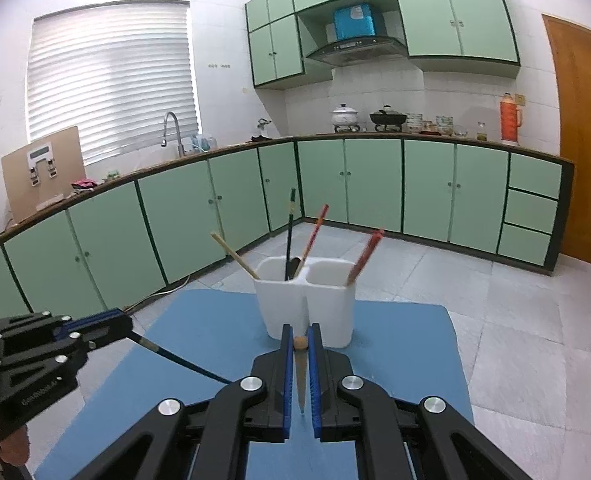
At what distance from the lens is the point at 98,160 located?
1441 mm

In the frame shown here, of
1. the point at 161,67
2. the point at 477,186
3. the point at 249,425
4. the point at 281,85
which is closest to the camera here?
the point at 249,425

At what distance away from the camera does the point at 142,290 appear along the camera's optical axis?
1396mm

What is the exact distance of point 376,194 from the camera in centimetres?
189.1

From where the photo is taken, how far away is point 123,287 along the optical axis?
1.294 meters

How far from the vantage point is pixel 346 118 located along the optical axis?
6.607 ft

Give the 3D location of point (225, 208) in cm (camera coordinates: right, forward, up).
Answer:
(-47.2, 175.4, 21.5)

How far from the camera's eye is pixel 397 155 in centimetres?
166.8

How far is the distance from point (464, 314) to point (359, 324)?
96.8cm

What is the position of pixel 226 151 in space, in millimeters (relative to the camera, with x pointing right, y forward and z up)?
(-458, 1679, 595)

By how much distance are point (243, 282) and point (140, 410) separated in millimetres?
1303

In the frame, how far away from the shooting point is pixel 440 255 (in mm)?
1608

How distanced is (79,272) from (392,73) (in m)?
2.671

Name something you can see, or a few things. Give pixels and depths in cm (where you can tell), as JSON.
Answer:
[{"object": "wooden chopstick", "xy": [300, 343]}, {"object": "dark chopstick", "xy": [178, 359]}, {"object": "blue mat", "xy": [408, 345], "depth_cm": 37.0}]

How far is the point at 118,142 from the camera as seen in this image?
152.8 centimetres

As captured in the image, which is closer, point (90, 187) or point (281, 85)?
point (90, 187)

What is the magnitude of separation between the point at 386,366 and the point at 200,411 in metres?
0.343

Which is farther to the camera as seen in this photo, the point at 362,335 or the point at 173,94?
the point at 173,94
